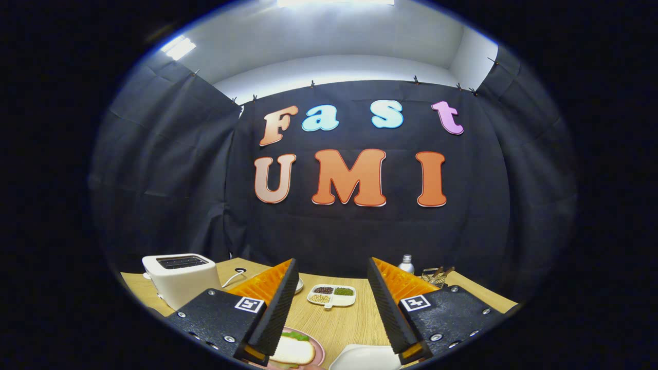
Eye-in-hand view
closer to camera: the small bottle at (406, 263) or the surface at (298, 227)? the small bottle at (406, 263)
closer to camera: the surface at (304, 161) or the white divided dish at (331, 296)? the white divided dish at (331, 296)
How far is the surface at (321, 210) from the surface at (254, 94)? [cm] about 144.5 cm
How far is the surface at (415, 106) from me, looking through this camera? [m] about 0.817 m
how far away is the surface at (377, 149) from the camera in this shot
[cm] about 82.7 cm
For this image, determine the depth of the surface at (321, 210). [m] about 0.848 m
